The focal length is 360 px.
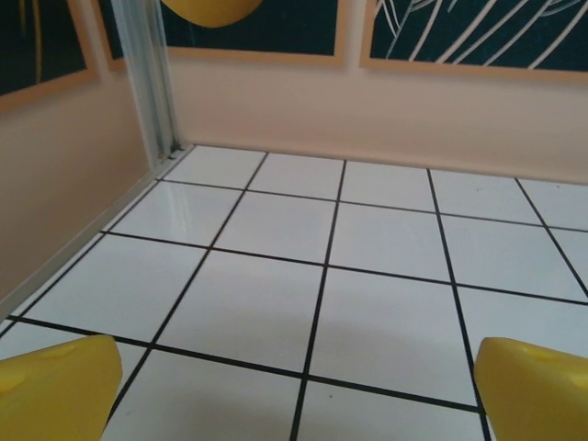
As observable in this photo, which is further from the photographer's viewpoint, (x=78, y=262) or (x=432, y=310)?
(x=78, y=262)

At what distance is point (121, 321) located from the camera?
0.25m

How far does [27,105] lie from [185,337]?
26.0 cm

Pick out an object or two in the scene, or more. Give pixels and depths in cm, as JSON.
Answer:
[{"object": "aluminium post", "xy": [152, 83], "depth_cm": 47.2}]

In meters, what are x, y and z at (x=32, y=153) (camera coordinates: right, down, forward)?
(-0.237, -0.063, 0.328)

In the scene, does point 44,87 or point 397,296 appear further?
point 44,87

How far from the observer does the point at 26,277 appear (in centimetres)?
31.6

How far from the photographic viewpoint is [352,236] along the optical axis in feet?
1.08

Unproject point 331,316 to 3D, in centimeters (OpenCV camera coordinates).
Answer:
(2.7, 6.5, 25.3)

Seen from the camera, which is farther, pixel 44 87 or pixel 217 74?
pixel 217 74

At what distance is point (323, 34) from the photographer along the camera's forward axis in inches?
16.68

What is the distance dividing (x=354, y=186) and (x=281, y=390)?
24.8cm

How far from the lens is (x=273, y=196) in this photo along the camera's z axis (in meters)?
0.38

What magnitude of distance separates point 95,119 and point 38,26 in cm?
10.0

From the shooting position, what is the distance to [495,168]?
1.530 ft

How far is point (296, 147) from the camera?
0.51 m

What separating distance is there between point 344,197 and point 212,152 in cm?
19.2

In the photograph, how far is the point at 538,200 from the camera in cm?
38.3
